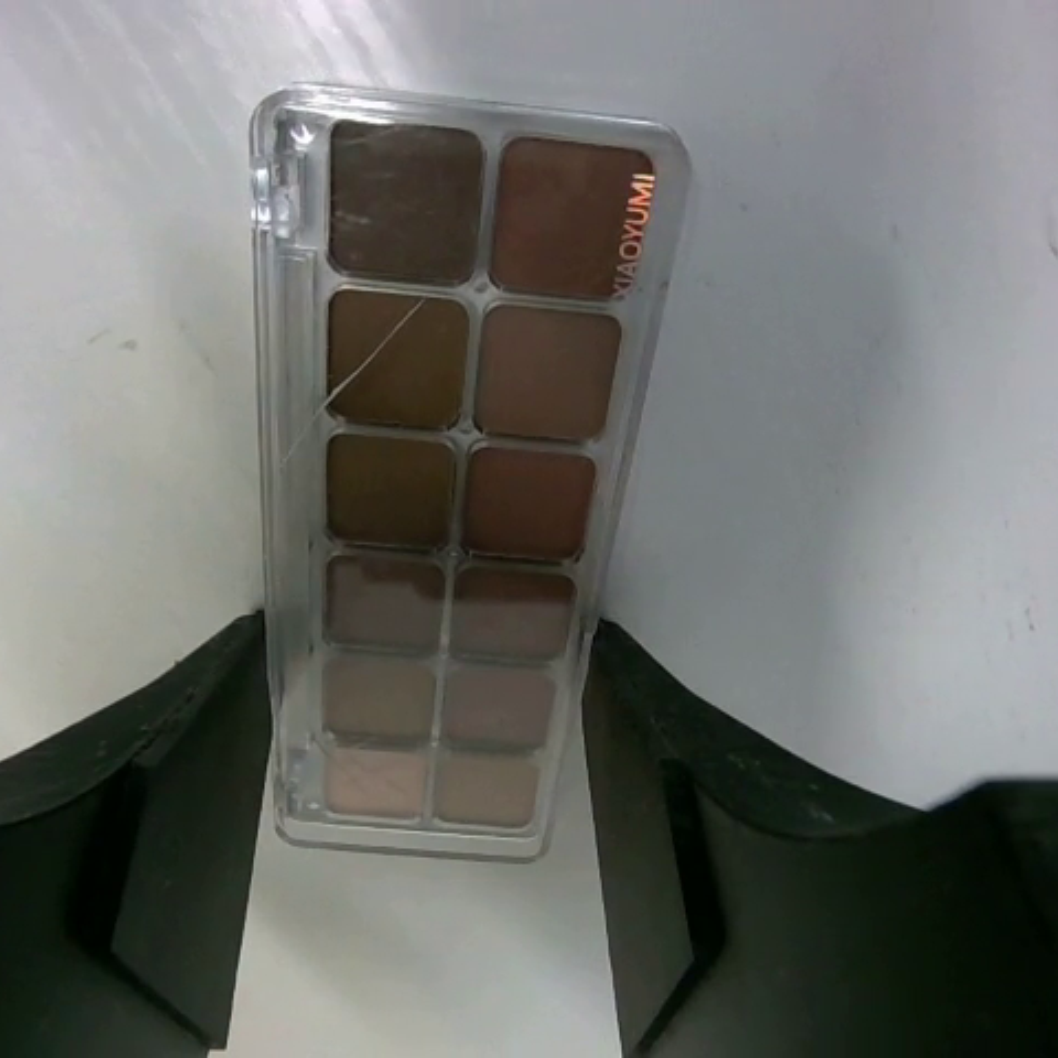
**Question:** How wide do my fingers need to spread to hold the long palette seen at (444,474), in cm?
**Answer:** 5.5 cm.

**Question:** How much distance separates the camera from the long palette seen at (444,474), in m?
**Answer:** 0.130 m.

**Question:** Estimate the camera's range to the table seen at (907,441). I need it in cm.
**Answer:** 13.0 cm.

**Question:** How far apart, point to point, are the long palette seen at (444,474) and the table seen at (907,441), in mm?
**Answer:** 70 mm.

